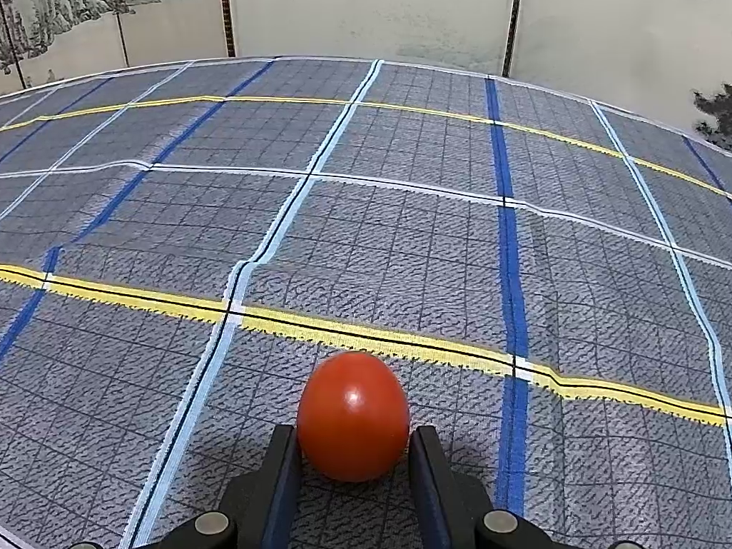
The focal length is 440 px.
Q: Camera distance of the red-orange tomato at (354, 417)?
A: Close to 4.0 inches.
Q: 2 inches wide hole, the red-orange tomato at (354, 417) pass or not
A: yes
